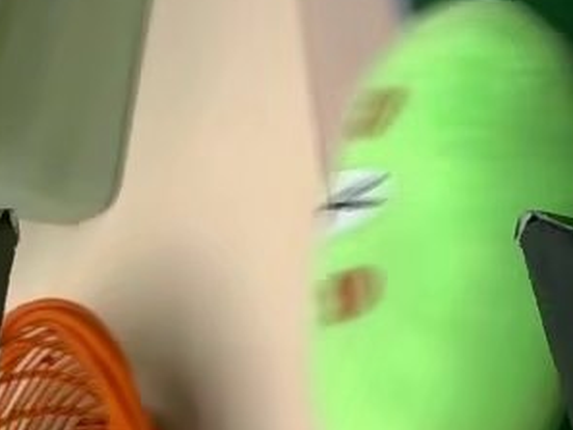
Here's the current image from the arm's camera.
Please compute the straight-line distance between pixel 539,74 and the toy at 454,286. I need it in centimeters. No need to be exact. I get 5 centimeters.
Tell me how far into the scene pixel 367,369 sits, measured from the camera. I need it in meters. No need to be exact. The depth is 0.17 meters.
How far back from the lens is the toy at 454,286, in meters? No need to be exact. Its depth is about 0.16 meters.
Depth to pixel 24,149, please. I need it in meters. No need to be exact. I'd say 0.43 meters.
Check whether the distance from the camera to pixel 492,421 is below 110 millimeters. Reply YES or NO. NO.
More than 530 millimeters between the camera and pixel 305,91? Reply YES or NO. NO.
